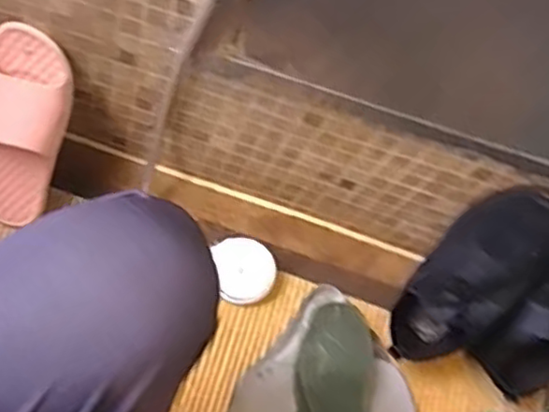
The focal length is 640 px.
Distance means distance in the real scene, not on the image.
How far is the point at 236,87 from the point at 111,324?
0.447 metres

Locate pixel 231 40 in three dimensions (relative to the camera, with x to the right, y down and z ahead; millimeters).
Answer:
(-48, -164, 657)

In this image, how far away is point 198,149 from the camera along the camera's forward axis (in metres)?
0.876

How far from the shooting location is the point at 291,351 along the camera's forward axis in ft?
2.837

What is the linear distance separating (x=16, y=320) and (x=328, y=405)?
22.75 inches

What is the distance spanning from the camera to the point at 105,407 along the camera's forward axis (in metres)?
0.356

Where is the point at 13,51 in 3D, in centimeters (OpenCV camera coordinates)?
(-31.2, -18.7, 72.9)

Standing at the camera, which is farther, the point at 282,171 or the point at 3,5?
the point at 282,171

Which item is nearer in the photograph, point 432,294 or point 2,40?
point 2,40

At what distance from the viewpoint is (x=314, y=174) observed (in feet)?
2.851

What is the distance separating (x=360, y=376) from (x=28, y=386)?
0.577 m

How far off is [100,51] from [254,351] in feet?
1.410

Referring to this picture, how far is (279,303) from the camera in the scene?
885 millimetres

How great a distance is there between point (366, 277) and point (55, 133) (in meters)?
0.484

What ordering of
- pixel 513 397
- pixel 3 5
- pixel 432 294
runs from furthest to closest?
1. pixel 513 397
2. pixel 432 294
3. pixel 3 5

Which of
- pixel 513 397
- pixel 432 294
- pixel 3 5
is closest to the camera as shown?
pixel 3 5

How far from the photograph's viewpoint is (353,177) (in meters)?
0.855

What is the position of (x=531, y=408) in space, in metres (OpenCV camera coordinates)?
(0.298, 0.248, 0.869)

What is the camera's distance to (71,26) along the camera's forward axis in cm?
71.0

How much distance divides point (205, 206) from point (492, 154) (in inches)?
14.80

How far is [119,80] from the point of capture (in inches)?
30.89

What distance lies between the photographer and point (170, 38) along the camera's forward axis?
69.1 centimetres
